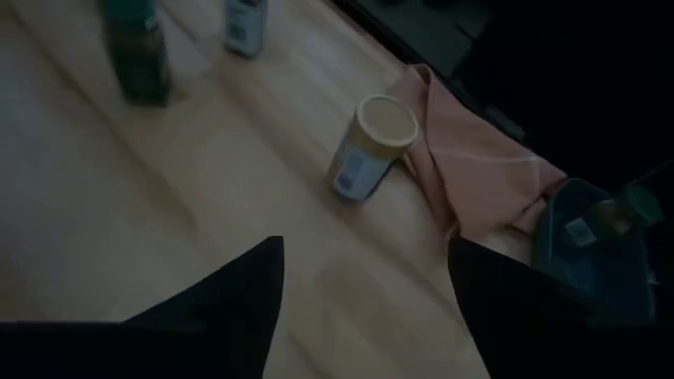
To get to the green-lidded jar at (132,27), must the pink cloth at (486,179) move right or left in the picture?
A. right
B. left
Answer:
B
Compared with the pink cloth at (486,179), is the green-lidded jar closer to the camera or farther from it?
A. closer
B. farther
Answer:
A
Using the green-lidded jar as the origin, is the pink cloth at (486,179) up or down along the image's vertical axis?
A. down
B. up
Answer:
A
